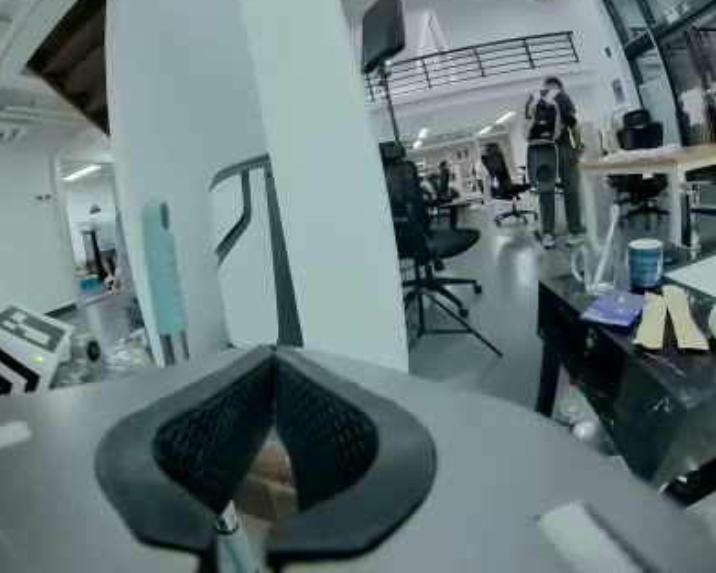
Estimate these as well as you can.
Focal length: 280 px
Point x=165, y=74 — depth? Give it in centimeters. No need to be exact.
roughly 87 cm

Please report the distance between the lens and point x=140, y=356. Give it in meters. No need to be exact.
roughly 1.51 m

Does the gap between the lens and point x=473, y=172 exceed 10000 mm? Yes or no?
no

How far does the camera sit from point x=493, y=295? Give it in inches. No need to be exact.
roughly 78 in

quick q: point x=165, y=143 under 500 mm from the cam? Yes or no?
no

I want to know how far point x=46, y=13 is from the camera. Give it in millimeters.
roughly 401 mm

